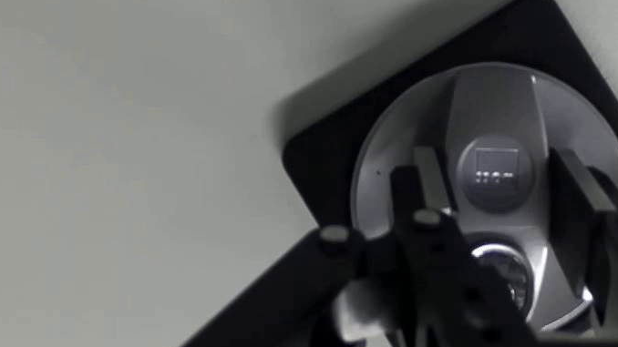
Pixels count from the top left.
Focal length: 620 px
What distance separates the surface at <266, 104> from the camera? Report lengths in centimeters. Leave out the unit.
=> 19.2
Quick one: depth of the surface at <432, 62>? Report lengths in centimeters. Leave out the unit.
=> 17.9
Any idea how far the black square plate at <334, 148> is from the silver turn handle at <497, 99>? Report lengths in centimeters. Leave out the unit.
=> 5.0
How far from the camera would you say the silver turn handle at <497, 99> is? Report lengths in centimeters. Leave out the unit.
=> 16.5
